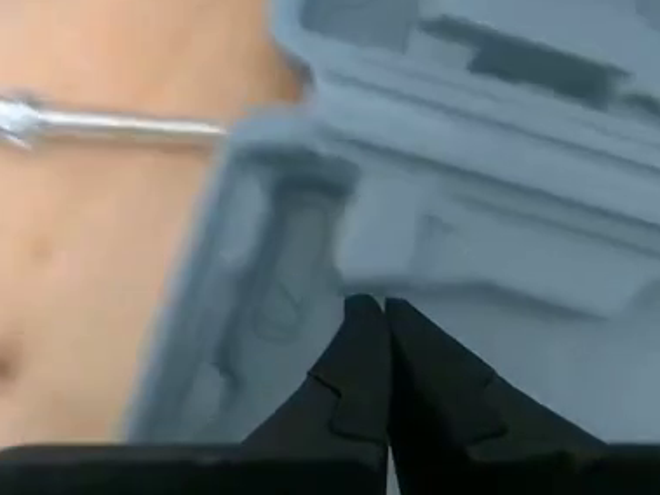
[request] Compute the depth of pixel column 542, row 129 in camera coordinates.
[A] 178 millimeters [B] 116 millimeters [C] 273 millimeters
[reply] [B] 116 millimeters
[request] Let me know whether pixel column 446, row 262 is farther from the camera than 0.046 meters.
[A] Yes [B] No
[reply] [A] Yes
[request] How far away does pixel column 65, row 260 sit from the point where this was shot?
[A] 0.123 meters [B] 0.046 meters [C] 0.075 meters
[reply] [A] 0.123 meters
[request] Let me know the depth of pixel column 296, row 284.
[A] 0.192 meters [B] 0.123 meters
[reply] [B] 0.123 meters
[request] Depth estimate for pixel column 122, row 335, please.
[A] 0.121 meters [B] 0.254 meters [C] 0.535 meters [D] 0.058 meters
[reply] [A] 0.121 meters
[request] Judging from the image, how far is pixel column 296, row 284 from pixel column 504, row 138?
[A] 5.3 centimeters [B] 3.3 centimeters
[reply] [A] 5.3 centimeters
